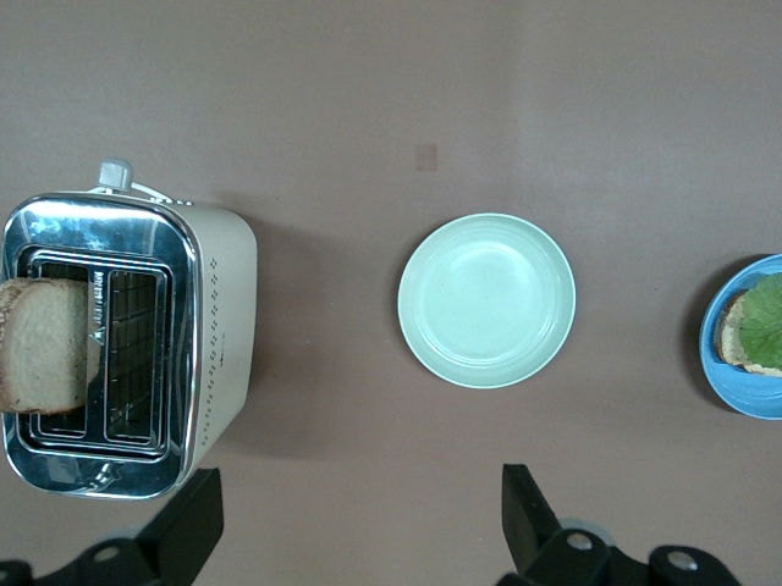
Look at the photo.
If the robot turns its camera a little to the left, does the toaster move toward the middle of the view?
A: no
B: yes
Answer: B
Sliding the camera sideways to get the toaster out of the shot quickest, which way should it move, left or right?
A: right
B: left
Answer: A
